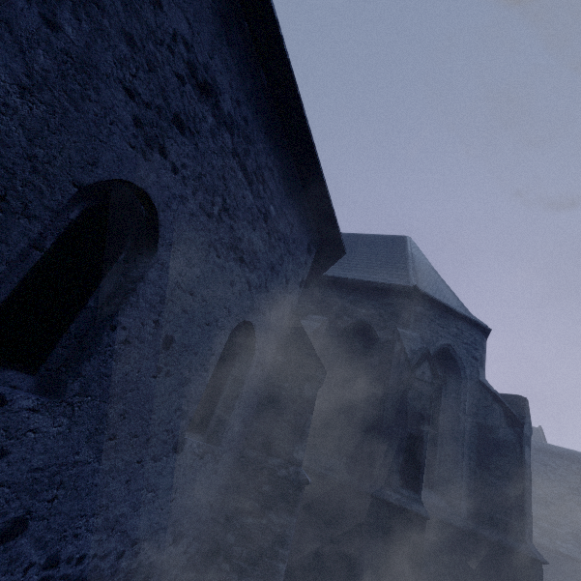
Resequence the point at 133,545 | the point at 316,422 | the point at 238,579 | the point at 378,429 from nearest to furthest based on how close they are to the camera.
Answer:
the point at 133,545 < the point at 238,579 < the point at 378,429 < the point at 316,422

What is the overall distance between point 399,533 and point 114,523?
14.7 feet

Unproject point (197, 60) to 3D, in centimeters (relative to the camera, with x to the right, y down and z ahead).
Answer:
(-112, -277, 364)

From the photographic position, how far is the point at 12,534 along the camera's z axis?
2.53 meters

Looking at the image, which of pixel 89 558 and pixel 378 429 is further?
pixel 378 429

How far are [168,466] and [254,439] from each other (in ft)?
6.51

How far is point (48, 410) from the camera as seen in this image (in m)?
2.66

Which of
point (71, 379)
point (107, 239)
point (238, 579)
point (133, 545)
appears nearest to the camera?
point (71, 379)

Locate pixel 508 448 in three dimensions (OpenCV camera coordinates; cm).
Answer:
(518, 373, 750)

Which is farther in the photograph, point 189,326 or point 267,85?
point 267,85

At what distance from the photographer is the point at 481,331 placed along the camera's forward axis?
371 inches

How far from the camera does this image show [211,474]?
4934mm

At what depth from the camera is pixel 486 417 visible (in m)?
8.13

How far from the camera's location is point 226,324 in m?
4.82

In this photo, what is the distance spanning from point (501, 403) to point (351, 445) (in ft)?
13.2

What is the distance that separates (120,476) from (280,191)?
16.1 ft

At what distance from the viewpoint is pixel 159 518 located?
4017mm

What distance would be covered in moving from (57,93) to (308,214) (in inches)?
210

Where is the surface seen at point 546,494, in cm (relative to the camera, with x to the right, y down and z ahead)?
(1467, 1166, 1817)

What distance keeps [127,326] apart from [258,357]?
2978 millimetres

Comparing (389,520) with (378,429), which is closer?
(389,520)

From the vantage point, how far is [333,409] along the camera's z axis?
832 centimetres

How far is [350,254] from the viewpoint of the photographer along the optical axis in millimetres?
12066
